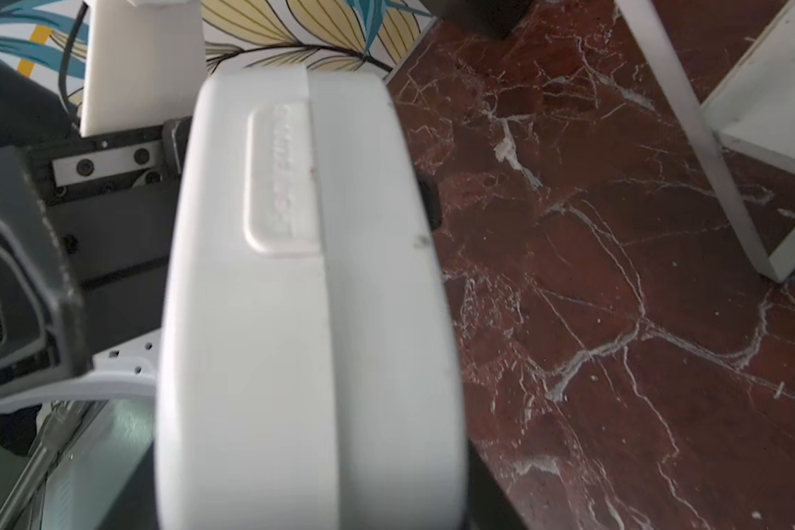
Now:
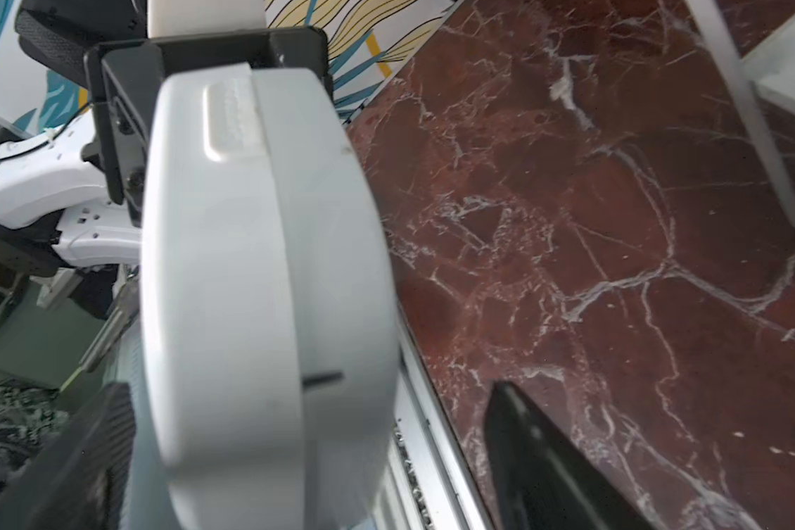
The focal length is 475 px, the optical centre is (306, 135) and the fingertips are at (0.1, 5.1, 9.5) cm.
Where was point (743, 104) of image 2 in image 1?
[704, 153]
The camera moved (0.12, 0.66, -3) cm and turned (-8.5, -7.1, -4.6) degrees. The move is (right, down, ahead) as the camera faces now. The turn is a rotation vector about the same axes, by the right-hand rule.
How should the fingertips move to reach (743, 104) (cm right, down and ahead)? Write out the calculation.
In image 1: (704, 153)
Lens distortion: small
Corrected for the turn = (704, 153) rotated by (8.5, 7.1, 4.6) degrees = (816, 119)
Parallax in x = 816 - 743 = 73 px
Pixels from centre = 816 - 306 = 510 px
Depth = (focal length · move right - pixels from centre · move ahead) / parallax = (475 · 0.12 - 510 · (-3)) / 73 = (57 - (-1530)) / 73 = 1587 / 73 = 21.7 cm
Right of the camera ≈ 20.1 cm
Down from the camera ≈ -1.3 cm
Offset = (right, down, depth) - fingertips = (20.1, -1.3, 21.7) - (0.1, 5.1, 9.5) = (20.0, -6.4, 12.2) cm
Between the fingers? no
